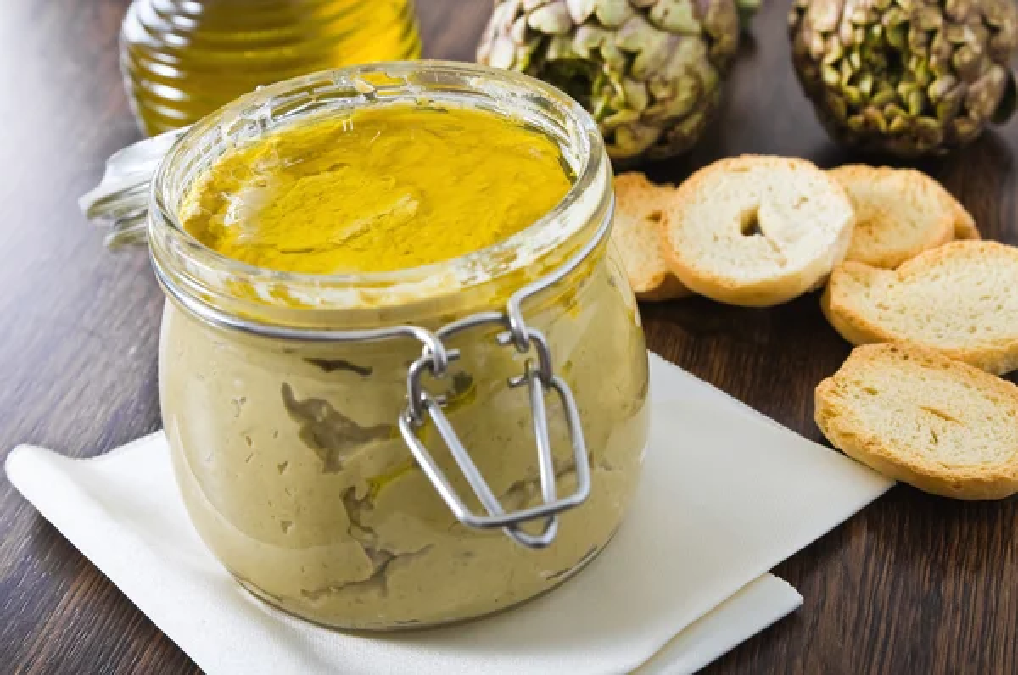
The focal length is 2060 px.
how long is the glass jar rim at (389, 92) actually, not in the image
9.6 cm.
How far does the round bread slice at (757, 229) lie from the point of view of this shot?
56.0 cm.
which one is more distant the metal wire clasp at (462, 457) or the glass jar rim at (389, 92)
The glass jar rim.
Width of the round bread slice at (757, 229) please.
5.1 cm.
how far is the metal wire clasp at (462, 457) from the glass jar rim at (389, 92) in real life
11.6 cm.
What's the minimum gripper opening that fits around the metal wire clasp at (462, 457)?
3.1 cm.
